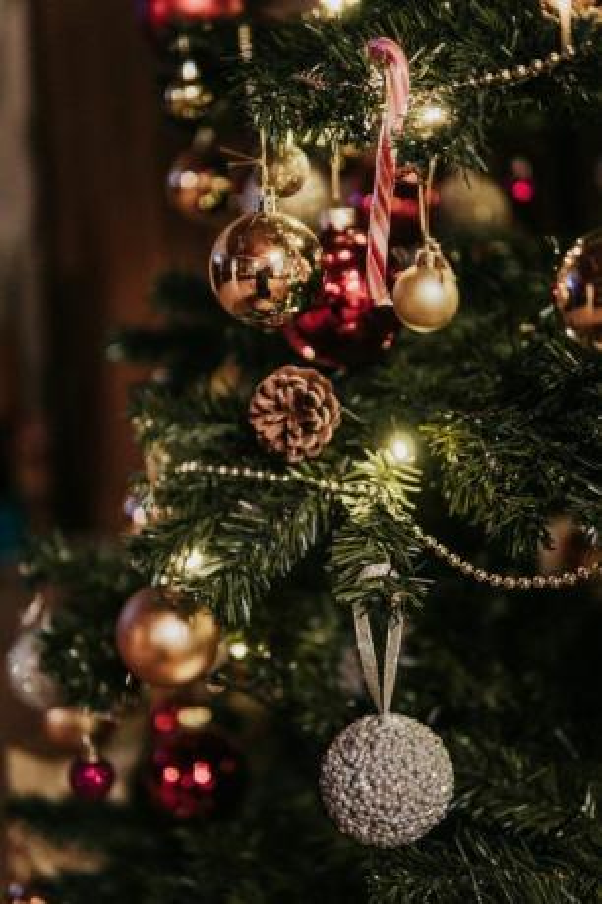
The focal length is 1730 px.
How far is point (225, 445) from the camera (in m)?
1.006
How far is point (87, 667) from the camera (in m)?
1.046
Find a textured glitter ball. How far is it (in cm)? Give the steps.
Position in the image: (386, 781)
Opposite edges: (329, 814), (443, 745)
Span in pixels = sqrt((443 - 329)^2 + (814 - 745)^2) = 133 px
True span: about 6.8 cm
Depth = focal length * true span / span in pixels = 1730 * 6.8 / 133 = 88.5 cm
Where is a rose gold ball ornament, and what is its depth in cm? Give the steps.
Position in the image: (264, 266)
Opposite edges: (246, 323), (272, 197)
Span in pixels = sqrt((272 - 246)^2 + (323 - 197)^2) = 129 px
True span: about 6.7 cm
Depth = focal length * true span / span in pixels = 1730 * 6.7 / 129 = 89.9 cm
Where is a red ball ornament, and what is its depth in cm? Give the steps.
Position in the image: (343, 303)
Opposite edges: (341, 368), (345, 209)
Span in pixels = sqrt((345 - 341)^2 + (368 - 209)^2) = 159 px
True span: about 9.1 cm
Depth = focal length * true span / span in pixels = 1730 * 9.1 / 159 = 99.0 cm
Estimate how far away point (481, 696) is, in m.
1.098
